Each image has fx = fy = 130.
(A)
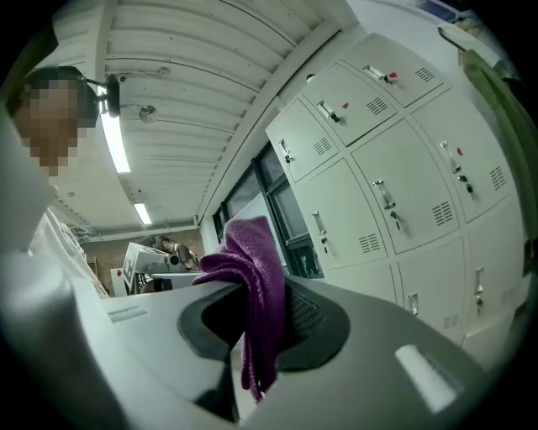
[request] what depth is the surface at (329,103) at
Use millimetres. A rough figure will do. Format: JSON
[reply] {"answer_mm": 449}
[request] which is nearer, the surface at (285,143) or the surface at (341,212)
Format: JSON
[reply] {"answer": "surface at (341,212)"}
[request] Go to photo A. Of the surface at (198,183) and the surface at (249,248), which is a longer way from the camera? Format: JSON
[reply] {"answer": "surface at (198,183)"}
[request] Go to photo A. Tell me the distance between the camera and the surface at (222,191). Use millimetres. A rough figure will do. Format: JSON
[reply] {"answer_mm": 2883}
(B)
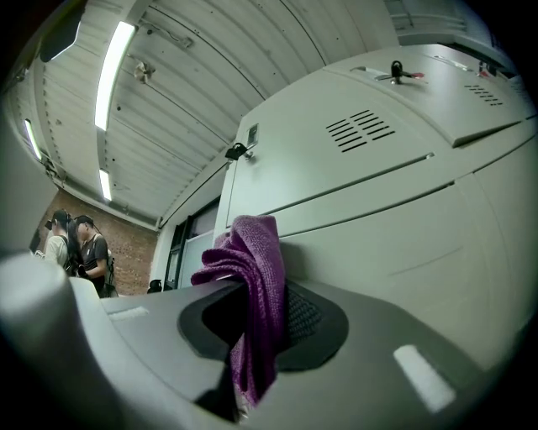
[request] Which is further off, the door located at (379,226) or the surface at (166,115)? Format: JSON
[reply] {"answer": "surface at (166,115)"}
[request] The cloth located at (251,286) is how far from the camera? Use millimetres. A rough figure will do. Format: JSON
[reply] {"answer_mm": 80}
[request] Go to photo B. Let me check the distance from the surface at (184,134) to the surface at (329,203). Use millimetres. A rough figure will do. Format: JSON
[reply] {"answer_mm": 1988}
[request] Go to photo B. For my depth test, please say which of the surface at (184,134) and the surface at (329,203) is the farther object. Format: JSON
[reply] {"answer": "surface at (184,134)"}
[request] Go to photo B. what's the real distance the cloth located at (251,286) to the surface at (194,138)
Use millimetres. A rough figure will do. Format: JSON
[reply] {"answer_mm": 1986}
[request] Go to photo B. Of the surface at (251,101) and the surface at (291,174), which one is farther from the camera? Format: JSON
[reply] {"answer": "surface at (251,101)"}
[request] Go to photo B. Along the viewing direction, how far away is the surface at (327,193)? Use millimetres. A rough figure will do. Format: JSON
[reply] {"answer_mm": 115}
